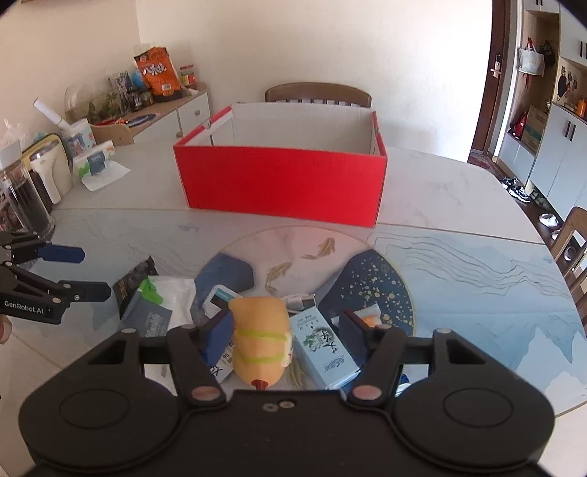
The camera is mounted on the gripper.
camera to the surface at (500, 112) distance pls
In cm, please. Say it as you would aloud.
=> one hundred ninety-five centimetres
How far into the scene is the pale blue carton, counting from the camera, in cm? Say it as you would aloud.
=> twenty centimetres
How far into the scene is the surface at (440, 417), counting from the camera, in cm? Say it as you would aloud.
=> four centimetres
